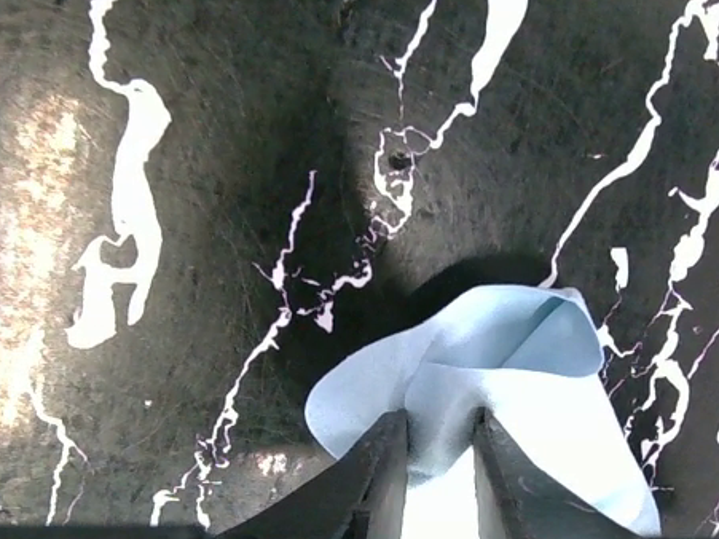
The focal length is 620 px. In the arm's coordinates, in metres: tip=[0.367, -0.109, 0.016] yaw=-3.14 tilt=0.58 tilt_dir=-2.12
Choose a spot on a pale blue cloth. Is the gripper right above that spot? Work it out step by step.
Pale blue cloth: pixel (510, 350)
Going straight down, the gripper lands at: (439, 429)
Offset right in the picture ≈ 0.019 m
Offset up in the picture ≈ 0.018 m
Picture right, in the arm's axes = (cos(yaw), sin(yaw)) = (cos(-3.14), sin(-3.14)) = (-1.000, -0.002)
Picture up, in the arm's axes = (-sin(yaw), cos(yaw)) = (0.002, -1.000)
Move = offset right × picture right + offset up × picture up = 0.019 × (-1.000, -0.002) + 0.018 × (0.002, -1.000) = (-0.019, -0.018) m
Target = tip + move = (0.367, -0.109) + (-0.019, -0.018) = (0.348, -0.127) m
Length of the move = √((-0.019)² + (-0.018)²) = 0.026 m
Lined up (within 0.02 m)? 0.026 ≥ 0.02, so no
